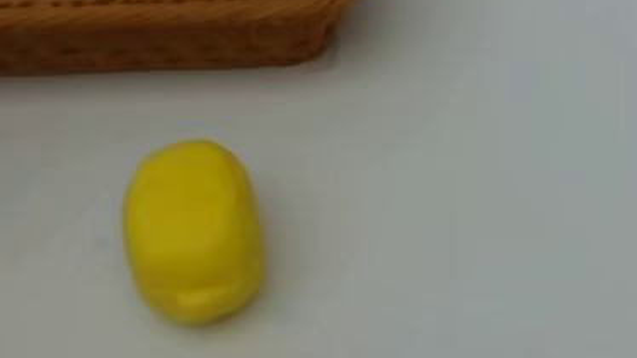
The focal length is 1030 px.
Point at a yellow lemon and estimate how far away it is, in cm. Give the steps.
Position in the image: (191, 229)
Edge pixels: (182, 142), (202, 323)
Span in pixels = sqrt((202 - 182)^2 + (323 - 142)^2) = 182 px
True span: about 7.6 cm
Distance from the camera = focal length * true span / span in pixels = 1030 * 7.6 / 182 = 43.0 cm
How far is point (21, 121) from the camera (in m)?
0.538
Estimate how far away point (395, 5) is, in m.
0.574
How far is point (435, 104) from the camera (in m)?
0.522
